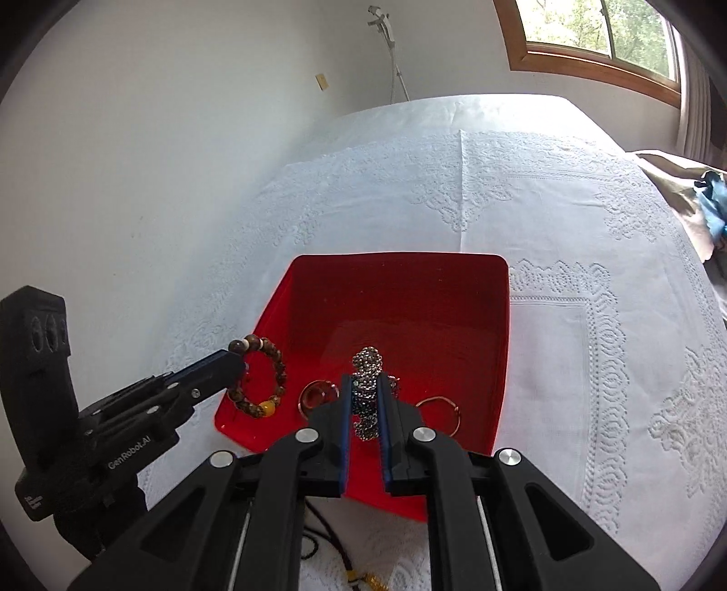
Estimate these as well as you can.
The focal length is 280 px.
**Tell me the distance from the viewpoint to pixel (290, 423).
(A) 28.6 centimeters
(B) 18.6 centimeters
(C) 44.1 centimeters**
A

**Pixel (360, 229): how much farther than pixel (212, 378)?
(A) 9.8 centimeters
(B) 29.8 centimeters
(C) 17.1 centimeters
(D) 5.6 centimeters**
B

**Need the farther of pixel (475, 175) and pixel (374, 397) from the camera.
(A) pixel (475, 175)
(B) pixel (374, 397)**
A

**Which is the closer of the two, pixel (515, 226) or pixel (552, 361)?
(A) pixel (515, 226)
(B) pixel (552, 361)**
B

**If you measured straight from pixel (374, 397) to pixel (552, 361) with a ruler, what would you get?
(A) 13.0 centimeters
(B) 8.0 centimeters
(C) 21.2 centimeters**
C

